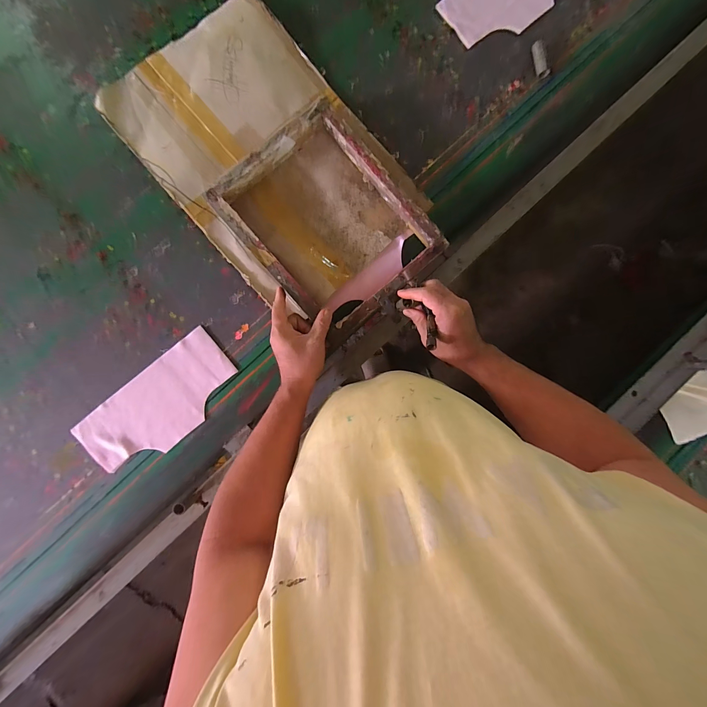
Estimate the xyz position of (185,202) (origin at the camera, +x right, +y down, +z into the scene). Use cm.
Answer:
(-29.8, -26.8, 54.7)

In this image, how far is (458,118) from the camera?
57.5cm

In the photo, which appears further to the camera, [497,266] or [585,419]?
[497,266]

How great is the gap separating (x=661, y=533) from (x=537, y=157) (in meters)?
0.680

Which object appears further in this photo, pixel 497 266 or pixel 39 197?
pixel 497 266

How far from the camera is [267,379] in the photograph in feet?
1.845

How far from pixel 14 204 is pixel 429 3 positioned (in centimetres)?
83.0

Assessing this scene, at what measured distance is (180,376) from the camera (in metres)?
0.547

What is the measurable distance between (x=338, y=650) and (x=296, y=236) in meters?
0.542

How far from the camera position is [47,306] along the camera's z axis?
1.797ft

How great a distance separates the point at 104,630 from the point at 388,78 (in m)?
2.461

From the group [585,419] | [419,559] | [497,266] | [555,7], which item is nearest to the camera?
[419,559]

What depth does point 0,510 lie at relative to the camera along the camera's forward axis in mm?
541

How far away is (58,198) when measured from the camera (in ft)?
1.780

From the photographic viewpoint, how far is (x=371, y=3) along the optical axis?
569 millimetres

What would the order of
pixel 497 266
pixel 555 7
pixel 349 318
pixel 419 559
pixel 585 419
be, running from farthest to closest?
pixel 497 266 > pixel 555 7 > pixel 349 318 > pixel 585 419 > pixel 419 559

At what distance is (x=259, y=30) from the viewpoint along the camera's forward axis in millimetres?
534

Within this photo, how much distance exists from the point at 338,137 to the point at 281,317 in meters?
0.329

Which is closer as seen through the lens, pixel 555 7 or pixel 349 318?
pixel 349 318

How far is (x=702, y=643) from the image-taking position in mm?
156

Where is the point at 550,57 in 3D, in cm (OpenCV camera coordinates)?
(36.9, -55.5, 57.8)

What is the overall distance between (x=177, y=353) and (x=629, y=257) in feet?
7.064

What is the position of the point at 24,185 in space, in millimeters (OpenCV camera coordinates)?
(-577, -295, 541)
